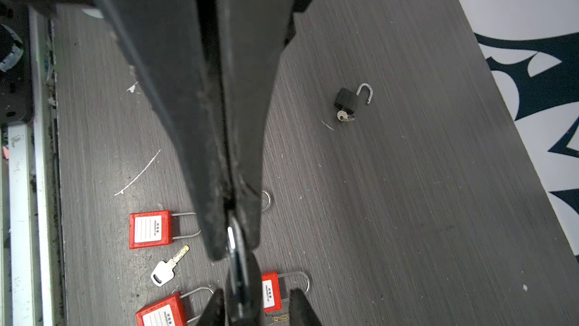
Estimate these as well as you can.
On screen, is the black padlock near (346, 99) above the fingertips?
Yes.
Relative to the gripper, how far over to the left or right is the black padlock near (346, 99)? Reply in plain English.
Roughly 5.5 inches right for the black padlock near (346, 99).
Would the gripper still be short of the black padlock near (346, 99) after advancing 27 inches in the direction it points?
no
